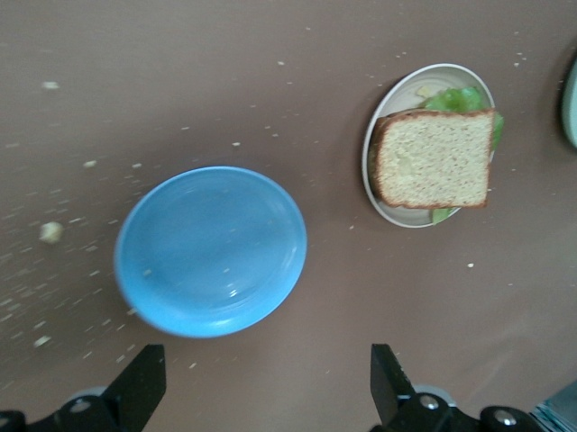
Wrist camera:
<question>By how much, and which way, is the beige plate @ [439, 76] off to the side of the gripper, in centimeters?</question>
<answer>From here, 18.4 cm to the right.</answer>
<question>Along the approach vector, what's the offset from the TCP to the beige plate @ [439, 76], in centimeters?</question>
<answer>Around 26.3 cm forward.</answer>
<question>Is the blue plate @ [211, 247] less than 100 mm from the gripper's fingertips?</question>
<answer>no</answer>
